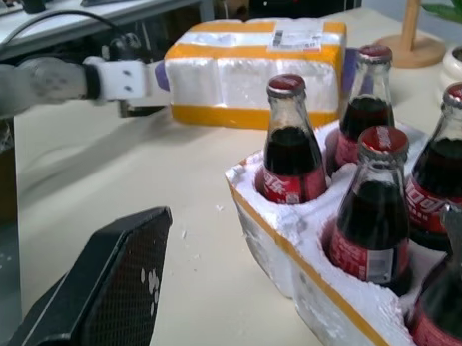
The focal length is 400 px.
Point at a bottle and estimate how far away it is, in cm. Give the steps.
Pixel: (294, 170)
Endpoints: (293, 204), (298, 75)
Size in pixels = sqrt((298 - 293)^2 + (204 - 75)^2) = 129 px
True size ≈ 9.9 cm
Distance from the camera = focal length * true size / size in pixels = 400 * 9.9 / 129 = 30.7 cm
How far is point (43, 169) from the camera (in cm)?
55.6
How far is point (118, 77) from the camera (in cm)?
52.6
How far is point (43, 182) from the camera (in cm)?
53.2
